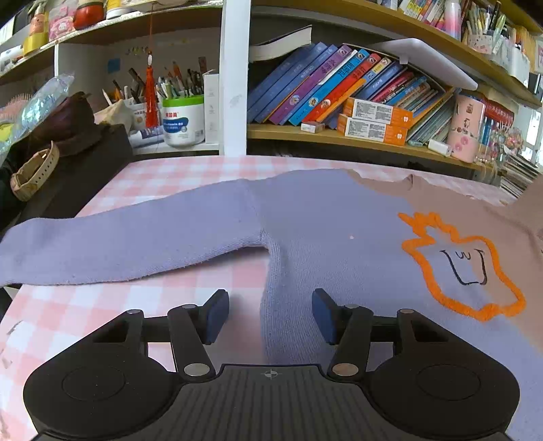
front-most of the spot at pixel 317,151, the sweater at 326,217:
The sweater at 326,217.
range to the tabletop at 176,170:
14.2 inches.
depth at the spot at pixel 356,357:
2.6 inches.
the spot at pixel 310,313 camera depth:
6.0 inches.
the tabletop at 176,170 → the sweater at 326,217 length:
9.6 inches.
